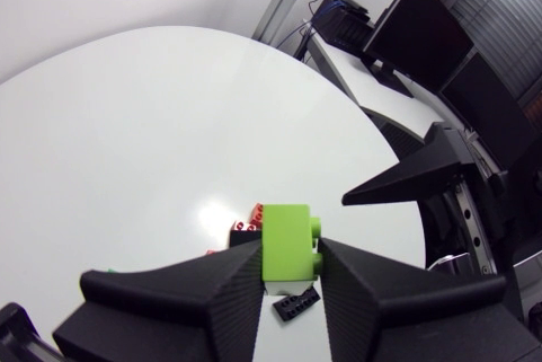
In reality, the small lime-green plastic brick at (292,229) is 21 mm wide.
In real life, the small lime-green plastic brick at (292,229) is about 34 mm long.
As far as I can tell, the small lime-green plastic brick at (292,229) is 110 mm from the camera.
